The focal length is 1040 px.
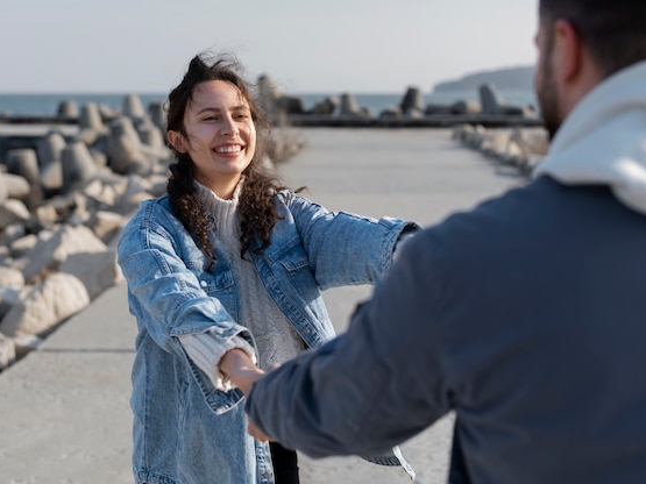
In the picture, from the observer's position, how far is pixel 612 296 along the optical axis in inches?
50.1

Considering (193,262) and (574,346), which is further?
(193,262)

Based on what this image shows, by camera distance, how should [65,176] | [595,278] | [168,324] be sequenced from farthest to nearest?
[65,176], [168,324], [595,278]

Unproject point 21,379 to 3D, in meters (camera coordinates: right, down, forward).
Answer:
(-1.48, 0.68, 5.12)

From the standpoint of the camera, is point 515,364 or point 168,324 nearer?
point 515,364

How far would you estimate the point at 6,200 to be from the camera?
1503cm

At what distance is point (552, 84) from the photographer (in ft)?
4.70

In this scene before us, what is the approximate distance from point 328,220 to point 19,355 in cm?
369

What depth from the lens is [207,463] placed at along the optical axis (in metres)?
2.51

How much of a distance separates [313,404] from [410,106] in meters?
34.8

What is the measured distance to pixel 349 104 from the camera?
3344 centimetres

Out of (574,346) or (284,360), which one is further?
(284,360)

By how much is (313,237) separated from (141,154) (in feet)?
55.2

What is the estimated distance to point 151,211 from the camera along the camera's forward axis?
2.61 m

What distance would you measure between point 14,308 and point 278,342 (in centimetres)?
426

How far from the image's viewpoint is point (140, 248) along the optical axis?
2503 millimetres

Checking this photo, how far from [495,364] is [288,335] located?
1368 millimetres

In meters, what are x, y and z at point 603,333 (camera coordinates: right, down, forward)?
(0.34, 0.11, 1.28)

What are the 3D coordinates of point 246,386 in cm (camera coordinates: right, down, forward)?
(-16, 30, 213)

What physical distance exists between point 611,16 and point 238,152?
1.50 m

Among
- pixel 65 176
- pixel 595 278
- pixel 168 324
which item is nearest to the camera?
pixel 595 278

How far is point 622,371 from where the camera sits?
4.20 ft

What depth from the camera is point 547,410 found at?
1.31 m
